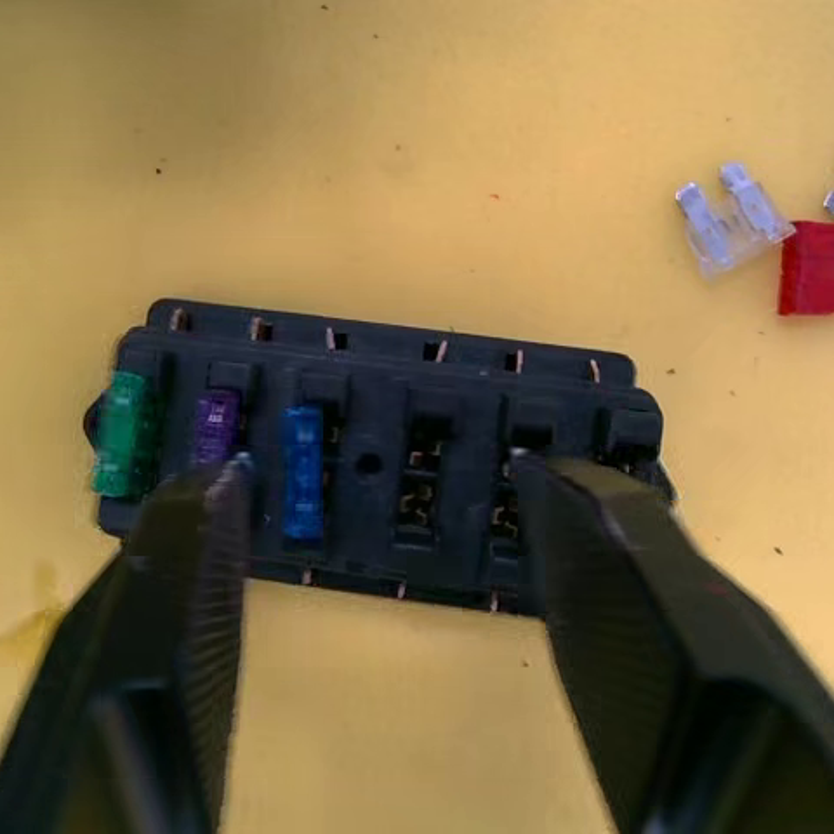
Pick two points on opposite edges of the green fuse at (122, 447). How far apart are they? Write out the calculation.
Actual size ≈ 2.1 cm
Opposite edges: (117, 495), (131, 374)
Size in pixels = √((131 - 117)² + (495 - 374)²) = 122 px
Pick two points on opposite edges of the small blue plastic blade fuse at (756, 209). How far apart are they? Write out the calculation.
Actual size ≈ 2.0 cm
Opposite edges: (723, 166), (780, 240)
Size in pixels = √((780 - 723)² + (240 - 166)²) = 93 px
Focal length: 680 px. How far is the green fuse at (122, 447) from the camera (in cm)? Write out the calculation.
Distance from the camera = focal length × actual size / size in pixels = 680 × 2.1 / 122 = 11.7 cm
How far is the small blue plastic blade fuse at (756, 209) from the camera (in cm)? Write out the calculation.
Distance from the camera = focal length × actual size / size in pixels = 680 × 2.0 / 93 = 14.6 cm
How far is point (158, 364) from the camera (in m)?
0.121
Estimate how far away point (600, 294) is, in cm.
14.8
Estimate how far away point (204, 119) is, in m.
0.145
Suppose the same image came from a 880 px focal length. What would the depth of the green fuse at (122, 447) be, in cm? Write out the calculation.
Distance from the camera = focal length × actual size / size in pixels = 880 × 2.1 / 122 = 15.1 cm
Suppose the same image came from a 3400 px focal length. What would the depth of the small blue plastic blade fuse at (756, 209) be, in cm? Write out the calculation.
Distance from the camera = focal length × actual size / size in pixels = 3400 × 2.0 / 93 = 73.1 cm
